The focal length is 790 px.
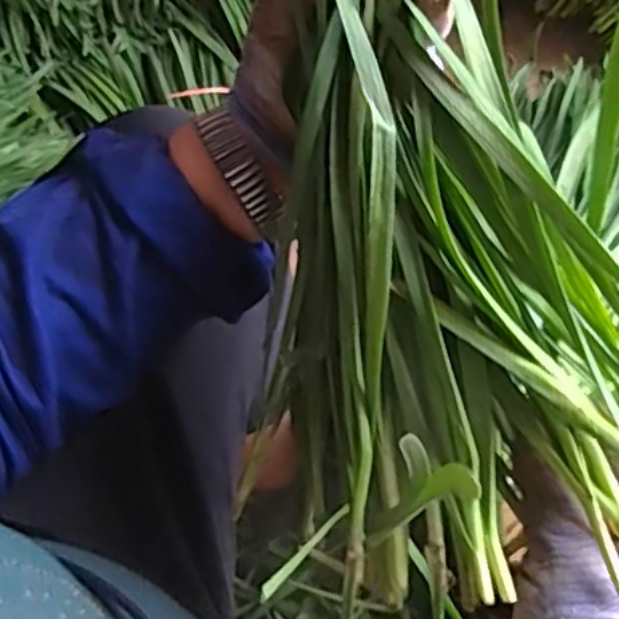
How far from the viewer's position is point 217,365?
1.650ft

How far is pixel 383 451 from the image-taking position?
1.064 ft

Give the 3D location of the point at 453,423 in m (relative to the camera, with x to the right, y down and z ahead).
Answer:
(0.057, 0.044, 0.309)

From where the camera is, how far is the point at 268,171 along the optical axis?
39.5cm

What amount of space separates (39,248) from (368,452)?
190 millimetres

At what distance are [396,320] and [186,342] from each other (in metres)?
0.204

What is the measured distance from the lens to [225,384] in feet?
1.674

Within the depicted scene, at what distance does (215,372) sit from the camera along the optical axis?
19.86 inches

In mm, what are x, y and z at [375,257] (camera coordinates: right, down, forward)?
(26, -20, 301)

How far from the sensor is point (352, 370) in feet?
1.076

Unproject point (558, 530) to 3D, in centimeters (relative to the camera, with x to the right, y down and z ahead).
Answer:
(9.9, 8.6, 31.2)

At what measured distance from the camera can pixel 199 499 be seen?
1.586 ft

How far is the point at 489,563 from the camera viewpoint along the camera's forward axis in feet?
0.989

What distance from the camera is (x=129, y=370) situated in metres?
0.412
